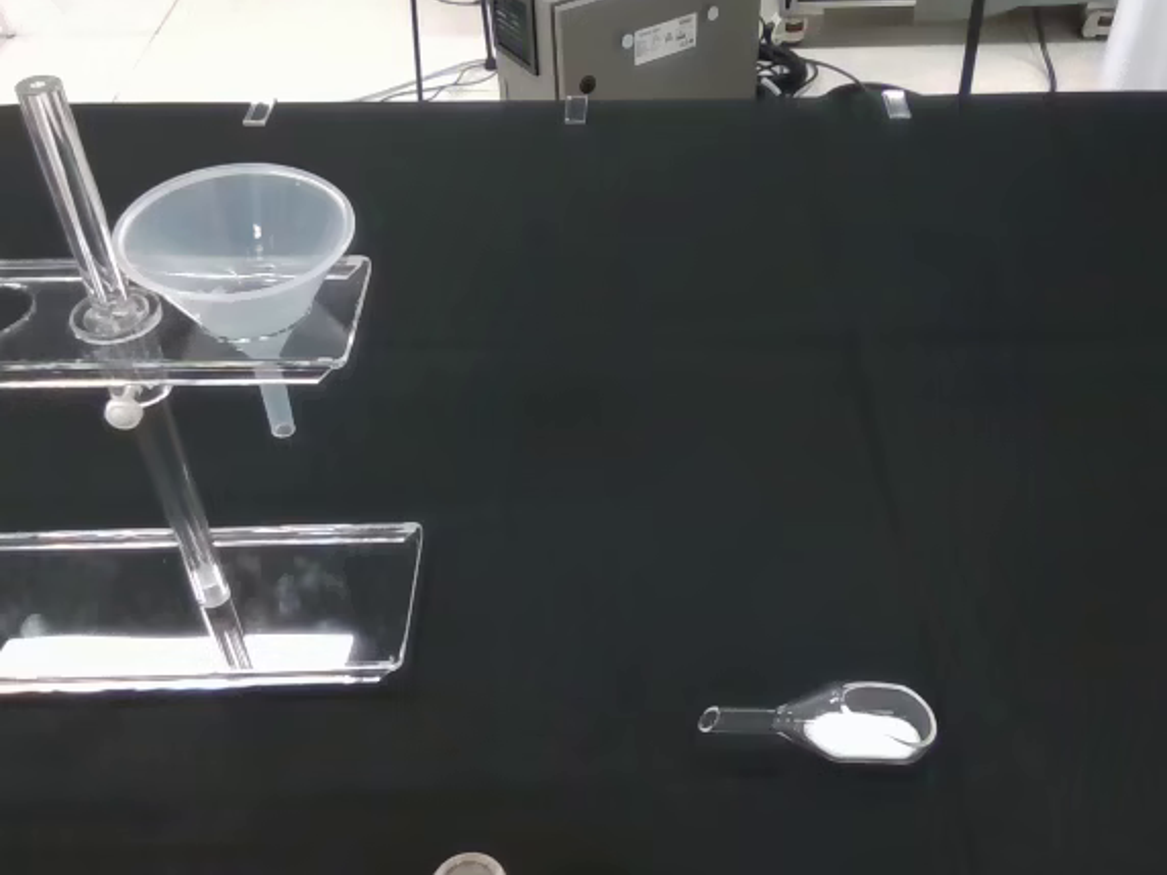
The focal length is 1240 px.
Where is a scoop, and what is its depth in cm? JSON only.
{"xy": [837, 725], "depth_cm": 57.5}
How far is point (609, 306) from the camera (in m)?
0.833
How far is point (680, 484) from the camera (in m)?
0.705
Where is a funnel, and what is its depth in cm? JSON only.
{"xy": [235, 258], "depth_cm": 52.0}
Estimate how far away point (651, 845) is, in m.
0.537
